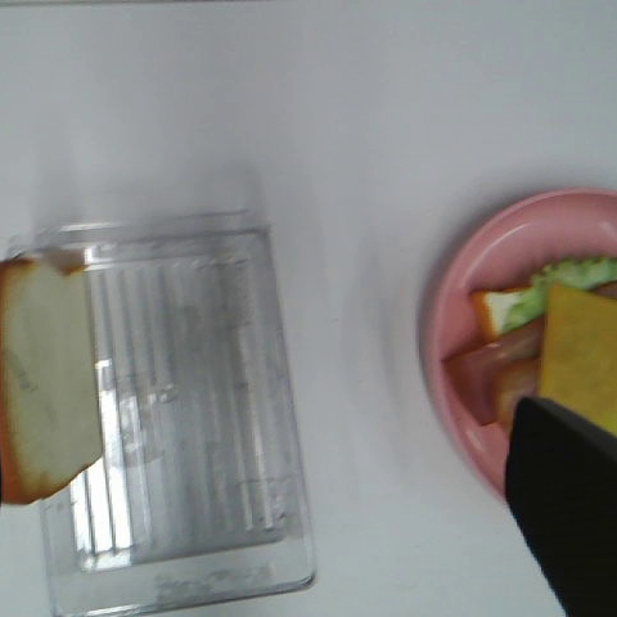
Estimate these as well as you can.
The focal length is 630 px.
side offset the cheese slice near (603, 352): 0.20 m to the right.
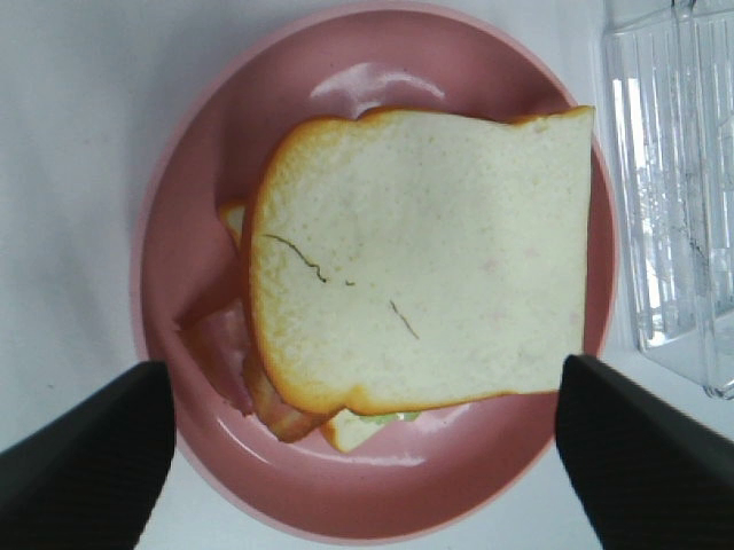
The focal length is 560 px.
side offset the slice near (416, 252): 0.02 m to the right.
